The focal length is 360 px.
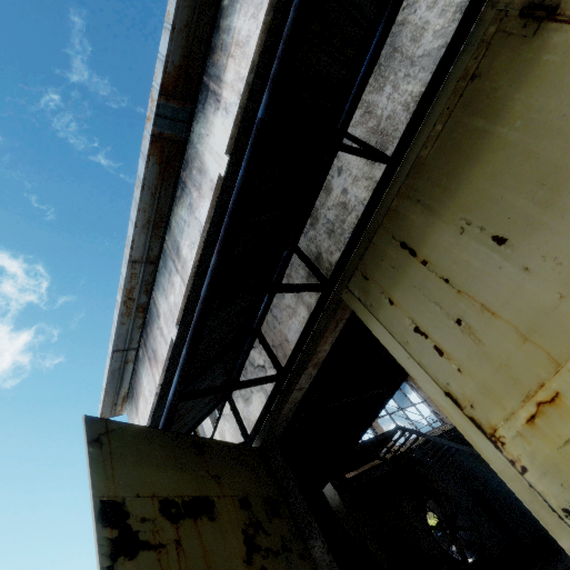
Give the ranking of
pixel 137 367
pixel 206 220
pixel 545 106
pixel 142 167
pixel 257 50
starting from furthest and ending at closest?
pixel 137 367
pixel 142 167
pixel 206 220
pixel 257 50
pixel 545 106

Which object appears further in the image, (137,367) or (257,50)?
(137,367)

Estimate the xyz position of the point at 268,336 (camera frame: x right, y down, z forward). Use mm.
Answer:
(-231, 696, 5057)

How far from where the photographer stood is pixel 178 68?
675cm

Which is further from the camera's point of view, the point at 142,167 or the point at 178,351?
the point at 142,167

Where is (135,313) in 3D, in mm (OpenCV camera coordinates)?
(-4137, 756, 10018)

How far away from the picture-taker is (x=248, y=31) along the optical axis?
542 cm

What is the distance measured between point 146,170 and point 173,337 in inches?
149

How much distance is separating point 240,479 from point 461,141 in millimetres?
4208

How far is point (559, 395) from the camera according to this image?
88.7 inches

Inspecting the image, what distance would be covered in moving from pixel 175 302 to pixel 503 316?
7031 mm

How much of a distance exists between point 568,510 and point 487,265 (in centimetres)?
159

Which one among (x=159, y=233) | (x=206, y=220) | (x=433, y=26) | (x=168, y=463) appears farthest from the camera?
(x=159, y=233)

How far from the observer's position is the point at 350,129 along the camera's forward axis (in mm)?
3678

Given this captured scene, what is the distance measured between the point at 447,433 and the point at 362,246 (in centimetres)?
1163

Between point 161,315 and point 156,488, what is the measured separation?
6252 mm

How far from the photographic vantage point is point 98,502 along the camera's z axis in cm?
268

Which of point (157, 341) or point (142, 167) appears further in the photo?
point (157, 341)

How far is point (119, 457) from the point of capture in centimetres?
310

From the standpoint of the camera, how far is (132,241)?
8639 mm

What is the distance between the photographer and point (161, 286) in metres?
9.06

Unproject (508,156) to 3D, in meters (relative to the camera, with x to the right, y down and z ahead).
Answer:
(1.58, -0.92, 2.42)

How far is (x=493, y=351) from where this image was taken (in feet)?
8.41
